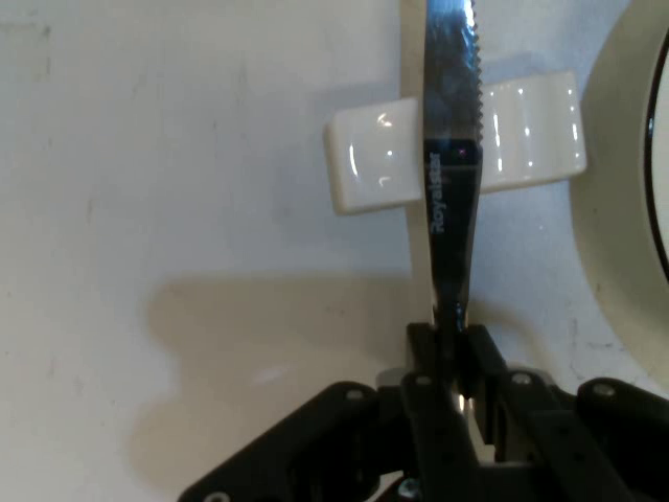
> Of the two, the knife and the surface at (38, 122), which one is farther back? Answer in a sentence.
The surface at (38, 122) is further.
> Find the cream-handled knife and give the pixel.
I can't tell, because I don't see any cream-handled knife.
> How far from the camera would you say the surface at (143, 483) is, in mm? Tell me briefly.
Maybe 222 mm.
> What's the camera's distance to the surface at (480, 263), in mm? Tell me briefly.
209 mm, roughly.
